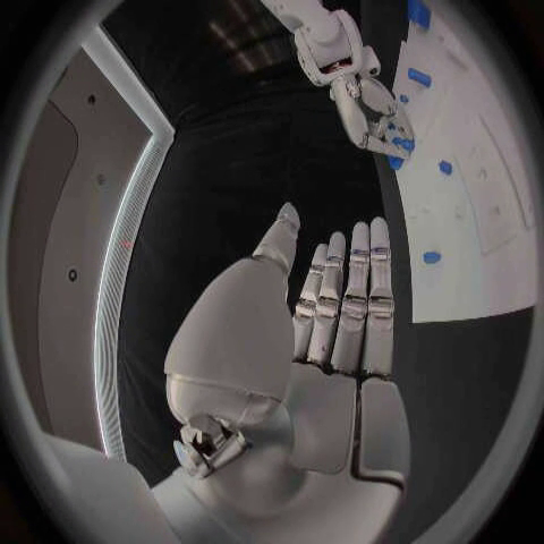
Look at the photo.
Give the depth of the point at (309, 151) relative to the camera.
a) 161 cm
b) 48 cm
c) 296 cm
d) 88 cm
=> d
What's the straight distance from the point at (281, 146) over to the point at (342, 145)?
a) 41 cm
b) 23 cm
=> a
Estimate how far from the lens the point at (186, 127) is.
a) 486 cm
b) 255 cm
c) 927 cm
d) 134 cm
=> d
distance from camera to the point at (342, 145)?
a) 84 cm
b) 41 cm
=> a
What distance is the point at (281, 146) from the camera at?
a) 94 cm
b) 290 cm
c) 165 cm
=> a
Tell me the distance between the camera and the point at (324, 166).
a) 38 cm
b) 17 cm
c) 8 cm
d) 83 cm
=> d
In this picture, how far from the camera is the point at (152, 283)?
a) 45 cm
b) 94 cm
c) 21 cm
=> b
